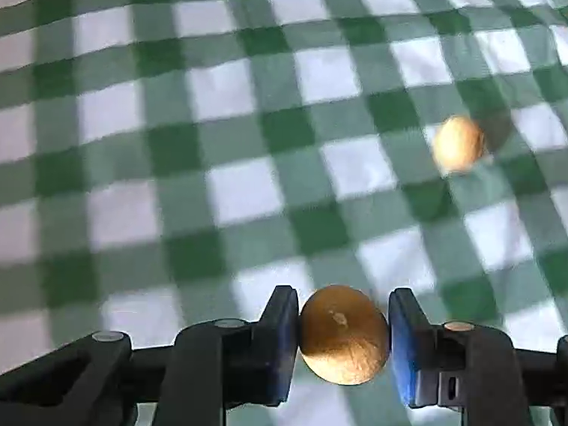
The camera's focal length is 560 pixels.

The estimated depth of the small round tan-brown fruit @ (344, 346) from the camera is 5.0 inches.
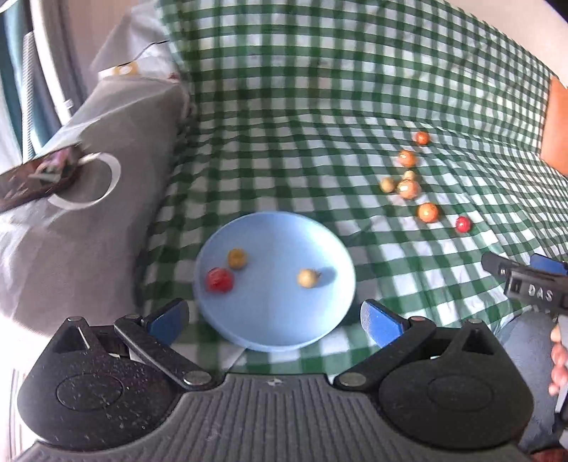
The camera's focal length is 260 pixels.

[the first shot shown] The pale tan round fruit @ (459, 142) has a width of 1.1 inches.
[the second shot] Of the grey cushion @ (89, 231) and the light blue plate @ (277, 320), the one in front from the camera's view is the grey cushion.
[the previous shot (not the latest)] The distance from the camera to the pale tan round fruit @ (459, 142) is 11.1 inches.
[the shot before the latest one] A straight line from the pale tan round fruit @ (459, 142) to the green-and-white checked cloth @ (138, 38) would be 7.3 inches long.
